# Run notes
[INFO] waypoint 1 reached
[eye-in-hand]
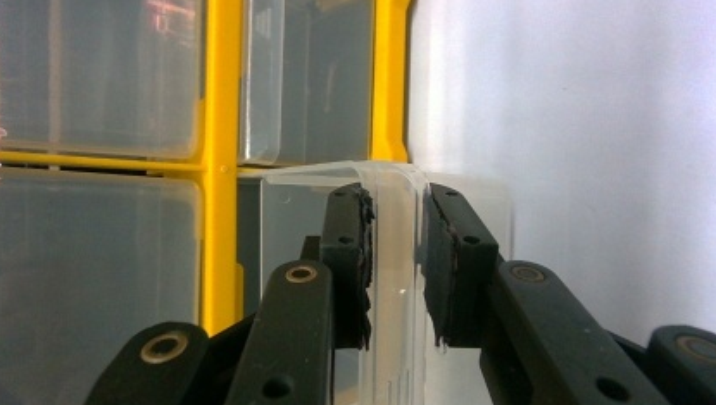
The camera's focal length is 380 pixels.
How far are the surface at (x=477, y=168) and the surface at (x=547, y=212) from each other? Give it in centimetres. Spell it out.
Four centimetres
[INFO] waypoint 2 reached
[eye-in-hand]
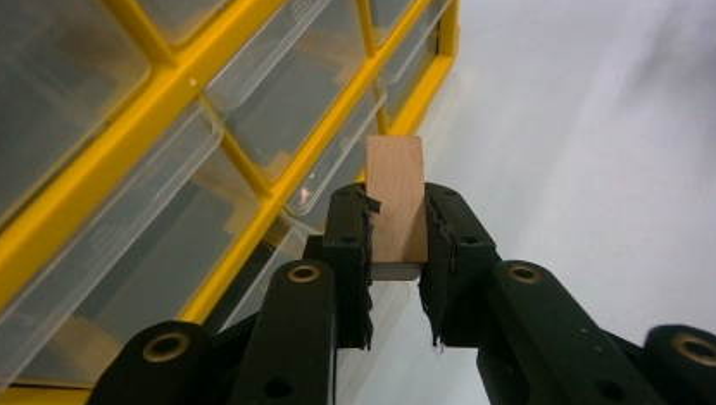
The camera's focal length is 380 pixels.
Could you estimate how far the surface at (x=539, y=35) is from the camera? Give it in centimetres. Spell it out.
Forty centimetres
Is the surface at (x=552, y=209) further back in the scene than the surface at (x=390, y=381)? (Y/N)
Y
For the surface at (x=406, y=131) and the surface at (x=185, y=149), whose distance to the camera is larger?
The surface at (x=406, y=131)
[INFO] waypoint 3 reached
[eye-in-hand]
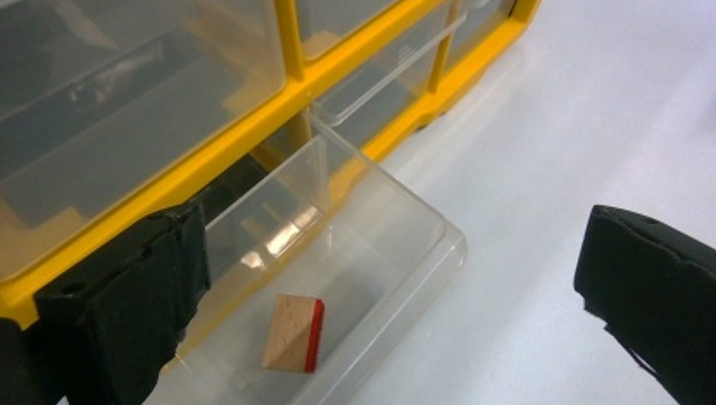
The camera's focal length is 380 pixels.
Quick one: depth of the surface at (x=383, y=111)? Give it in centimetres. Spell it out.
Twenty-four centimetres
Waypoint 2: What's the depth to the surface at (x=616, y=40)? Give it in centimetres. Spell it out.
Thirty-eight centimetres
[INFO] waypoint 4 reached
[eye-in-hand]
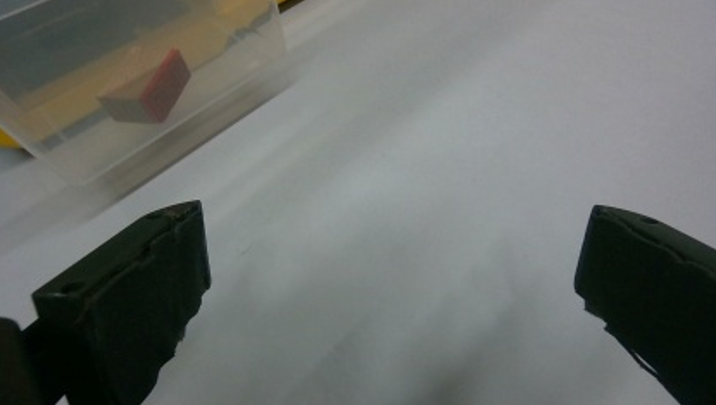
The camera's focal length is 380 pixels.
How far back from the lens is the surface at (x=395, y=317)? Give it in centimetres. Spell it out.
Fourteen centimetres
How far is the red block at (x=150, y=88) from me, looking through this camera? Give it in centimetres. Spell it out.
Fifteen centimetres
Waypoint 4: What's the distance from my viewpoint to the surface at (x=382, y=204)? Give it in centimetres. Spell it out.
Sixteen centimetres
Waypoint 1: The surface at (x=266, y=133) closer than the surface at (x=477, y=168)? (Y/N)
Y
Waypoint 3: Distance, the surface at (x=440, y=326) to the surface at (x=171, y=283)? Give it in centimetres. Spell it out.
Eighteen centimetres
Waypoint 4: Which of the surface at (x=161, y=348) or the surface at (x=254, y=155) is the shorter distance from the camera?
The surface at (x=161, y=348)
